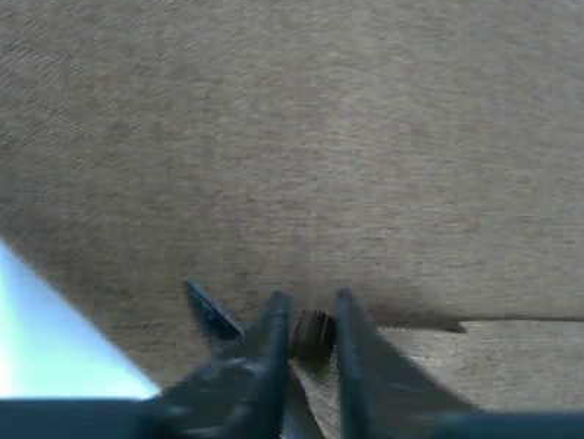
Operator: the camera and point (565, 247) less than 60 cm apart? Format: JSON
Robot: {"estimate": true}
Operator: Estimate depth: point (383, 100). [centimeters] Format: JSON
Robot: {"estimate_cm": 20.8}
Operator: How far off is point (234, 121) from point (468, 364) in centimeters? Format: JSON
Robot: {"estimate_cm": 12.9}
